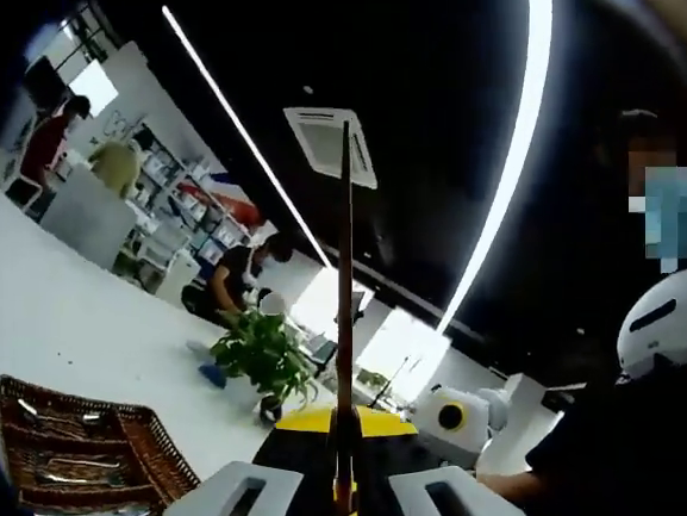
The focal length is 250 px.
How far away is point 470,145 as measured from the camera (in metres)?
1.674

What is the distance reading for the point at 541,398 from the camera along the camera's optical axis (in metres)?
2.837

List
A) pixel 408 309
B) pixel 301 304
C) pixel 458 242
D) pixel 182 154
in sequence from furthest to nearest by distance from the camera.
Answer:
1. pixel 301 304
2. pixel 408 309
3. pixel 182 154
4. pixel 458 242

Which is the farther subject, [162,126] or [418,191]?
[162,126]

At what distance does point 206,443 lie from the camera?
401 mm

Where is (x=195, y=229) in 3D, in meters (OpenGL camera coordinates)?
(-3.272, 0.715, -4.905)

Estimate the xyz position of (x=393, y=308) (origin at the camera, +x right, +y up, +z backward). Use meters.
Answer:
(1.194, -1.183, -5.839)

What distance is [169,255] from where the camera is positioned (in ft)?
7.690

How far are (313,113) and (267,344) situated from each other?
79.81 inches

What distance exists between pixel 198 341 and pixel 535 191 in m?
2.465

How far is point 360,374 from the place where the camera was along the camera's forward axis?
393.4 centimetres

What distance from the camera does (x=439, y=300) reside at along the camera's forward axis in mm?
4495

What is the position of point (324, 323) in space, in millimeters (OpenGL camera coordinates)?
(-456, -1549, -5829)

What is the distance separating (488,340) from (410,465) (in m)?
5.214

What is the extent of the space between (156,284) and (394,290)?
170.49 inches

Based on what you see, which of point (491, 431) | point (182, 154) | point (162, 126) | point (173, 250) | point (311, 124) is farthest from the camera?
point (182, 154)

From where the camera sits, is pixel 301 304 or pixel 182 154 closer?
pixel 182 154

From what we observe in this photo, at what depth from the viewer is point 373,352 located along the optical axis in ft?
17.497

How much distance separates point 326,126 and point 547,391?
17.011 feet

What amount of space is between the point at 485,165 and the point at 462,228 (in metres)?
0.957

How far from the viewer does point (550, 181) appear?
1.387 metres

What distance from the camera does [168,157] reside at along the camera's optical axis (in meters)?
3.945

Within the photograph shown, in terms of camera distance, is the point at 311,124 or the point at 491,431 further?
the point at 311,124
